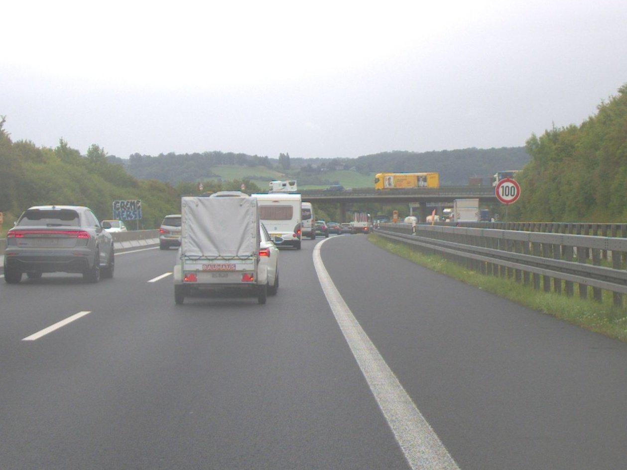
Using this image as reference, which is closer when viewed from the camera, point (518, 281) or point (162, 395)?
point (162, 395)

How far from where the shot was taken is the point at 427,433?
11.9 meters

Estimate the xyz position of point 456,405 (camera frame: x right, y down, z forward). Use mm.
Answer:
(1151, 1358, 13738)

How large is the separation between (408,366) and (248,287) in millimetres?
11684

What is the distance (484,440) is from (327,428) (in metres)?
1.20

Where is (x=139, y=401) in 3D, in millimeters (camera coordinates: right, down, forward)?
(-1405, 1335, 13777)

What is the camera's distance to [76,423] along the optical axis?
12.3m

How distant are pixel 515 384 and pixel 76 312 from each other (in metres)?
11.3

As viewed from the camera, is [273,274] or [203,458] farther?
[273,274]

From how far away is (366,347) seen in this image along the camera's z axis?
19435 millimetres

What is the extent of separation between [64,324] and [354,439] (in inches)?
473

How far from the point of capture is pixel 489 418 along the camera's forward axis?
42.5ft

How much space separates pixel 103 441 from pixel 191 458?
0.93 meters

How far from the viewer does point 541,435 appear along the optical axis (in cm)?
1186

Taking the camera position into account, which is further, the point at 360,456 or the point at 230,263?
the point at 230,263

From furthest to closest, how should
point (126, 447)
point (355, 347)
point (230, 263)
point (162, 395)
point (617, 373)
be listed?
point (230, 263)
point (355, 347)
point (617, 373)
point (162, 395)
point (126, 447)

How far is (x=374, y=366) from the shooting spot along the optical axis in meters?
16.9

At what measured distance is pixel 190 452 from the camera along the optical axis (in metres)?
10.8

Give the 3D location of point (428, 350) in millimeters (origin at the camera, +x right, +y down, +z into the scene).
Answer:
(1287, 1285, 19126)

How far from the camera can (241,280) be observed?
27596 mm

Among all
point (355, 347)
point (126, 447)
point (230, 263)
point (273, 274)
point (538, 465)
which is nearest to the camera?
point (538, 465)

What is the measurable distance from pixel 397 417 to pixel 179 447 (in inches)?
88.1

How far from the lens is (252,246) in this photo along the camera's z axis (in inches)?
1084
